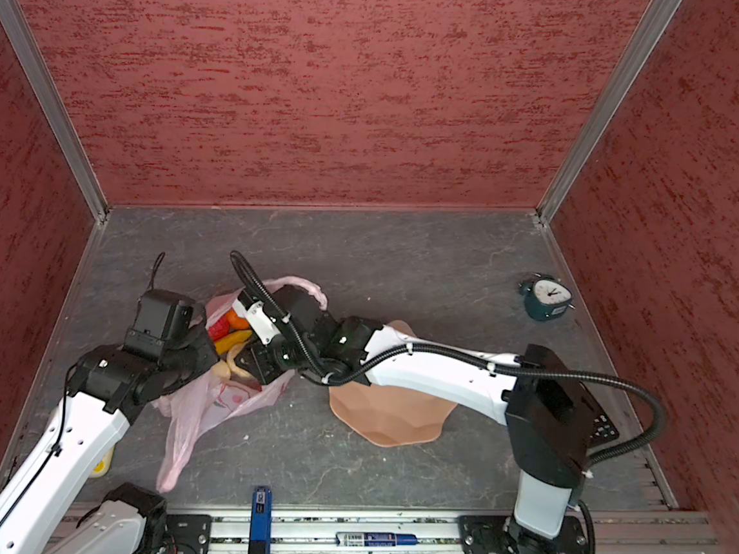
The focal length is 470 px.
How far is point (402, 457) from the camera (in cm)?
84.2
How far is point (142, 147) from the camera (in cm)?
112.7
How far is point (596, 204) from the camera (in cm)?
107.9
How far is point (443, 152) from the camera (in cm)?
112.6
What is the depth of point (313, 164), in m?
1.154
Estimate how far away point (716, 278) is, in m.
0.766
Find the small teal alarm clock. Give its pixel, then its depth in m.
(547, 298), 1.019 m
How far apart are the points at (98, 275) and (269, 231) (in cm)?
42.2
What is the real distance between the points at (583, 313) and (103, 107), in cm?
120.4
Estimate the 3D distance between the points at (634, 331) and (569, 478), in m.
0.625
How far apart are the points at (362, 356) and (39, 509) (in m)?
0.366
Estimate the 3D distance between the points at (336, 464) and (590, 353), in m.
0.623
